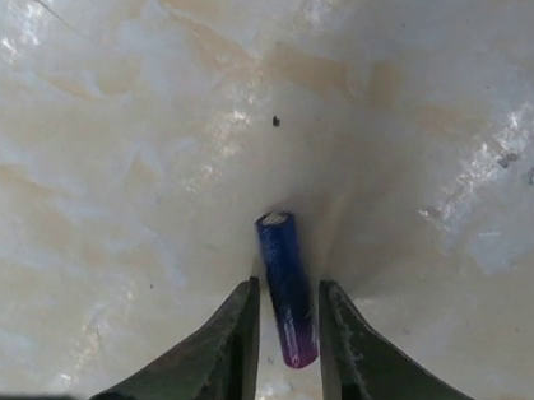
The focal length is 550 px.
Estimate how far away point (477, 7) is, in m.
0.12
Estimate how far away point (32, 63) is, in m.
0.14
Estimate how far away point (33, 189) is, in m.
0.15
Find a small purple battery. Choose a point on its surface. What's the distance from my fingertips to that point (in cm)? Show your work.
Where the fingertips would meet: at (288, 292), depth ≈ 14.9 cm
Small purple battery: at (288, 289), depth ≈ 14.5 cm
Forward = object depth − fingertip depth = 14.5 − 14.9 = -0.4 cm
Right of the fingertips ≈ 0.0 cm
Down from the fingertips ≈ -0.1 cm
Distance = √(forward² + right² + down²) = √((-0.4)² + 0.0² + (-0.1)²) = 0.4 cm
